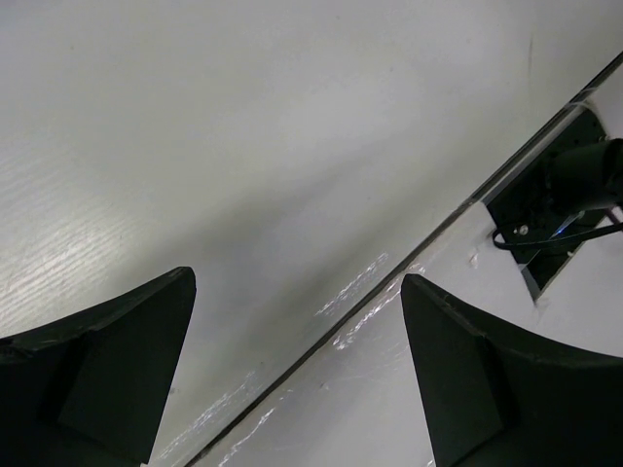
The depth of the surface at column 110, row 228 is 24 cm.
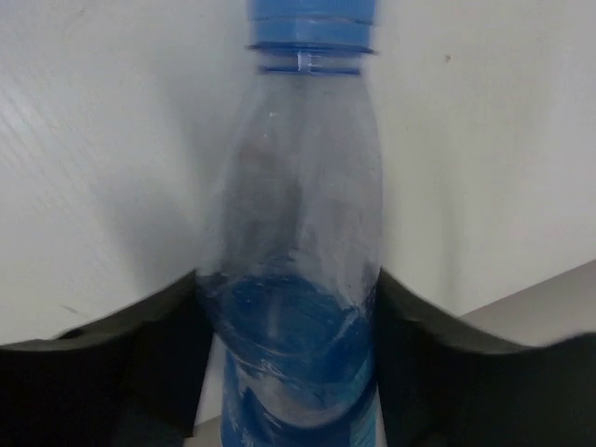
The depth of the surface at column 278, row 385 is 10 cm.
